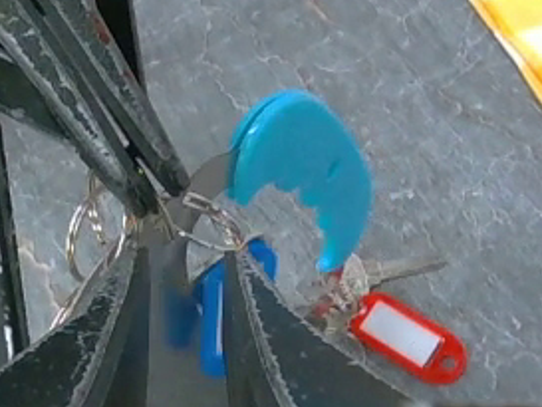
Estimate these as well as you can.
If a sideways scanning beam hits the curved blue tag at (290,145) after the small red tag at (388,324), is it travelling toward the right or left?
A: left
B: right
A: left
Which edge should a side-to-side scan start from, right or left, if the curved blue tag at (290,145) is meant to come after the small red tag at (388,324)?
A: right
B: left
A: right
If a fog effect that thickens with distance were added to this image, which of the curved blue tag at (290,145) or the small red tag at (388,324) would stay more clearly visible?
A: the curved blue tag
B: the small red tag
A: the curved blue tag
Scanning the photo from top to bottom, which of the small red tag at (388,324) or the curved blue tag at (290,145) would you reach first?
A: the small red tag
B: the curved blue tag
B: the curved blue tag
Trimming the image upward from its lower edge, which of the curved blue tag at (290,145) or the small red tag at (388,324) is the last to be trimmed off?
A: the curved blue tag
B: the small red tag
A: the curved blue tag
